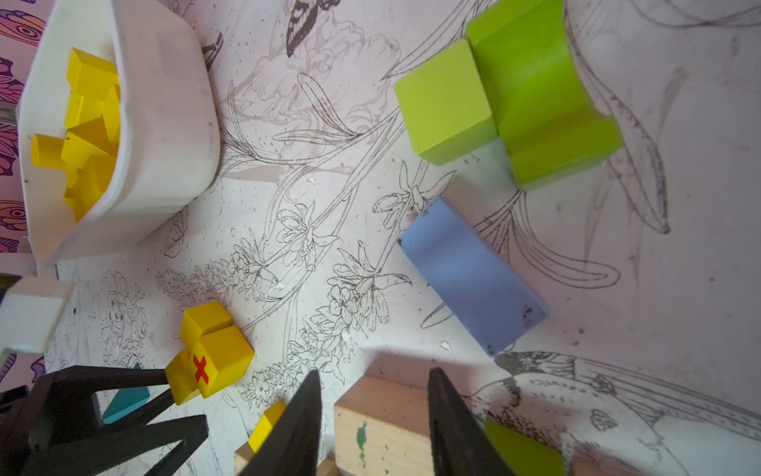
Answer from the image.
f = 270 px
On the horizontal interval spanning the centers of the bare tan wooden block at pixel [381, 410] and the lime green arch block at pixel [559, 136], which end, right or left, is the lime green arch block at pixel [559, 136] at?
Right
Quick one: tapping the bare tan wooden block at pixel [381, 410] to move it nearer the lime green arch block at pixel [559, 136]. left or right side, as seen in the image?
Left
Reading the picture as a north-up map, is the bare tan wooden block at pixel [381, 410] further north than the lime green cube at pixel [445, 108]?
No
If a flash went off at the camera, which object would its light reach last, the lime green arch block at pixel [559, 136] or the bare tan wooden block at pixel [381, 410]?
The bare tan wooden block
